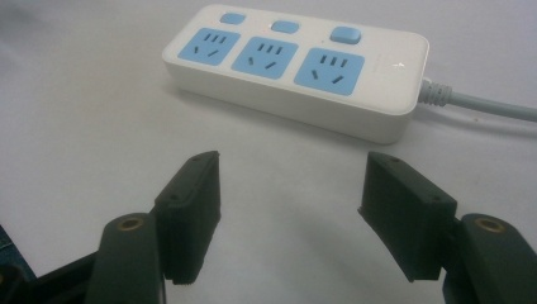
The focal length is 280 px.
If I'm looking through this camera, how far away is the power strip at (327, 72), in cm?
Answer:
16.1 cm.
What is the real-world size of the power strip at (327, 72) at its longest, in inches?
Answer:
About 6.4 in.
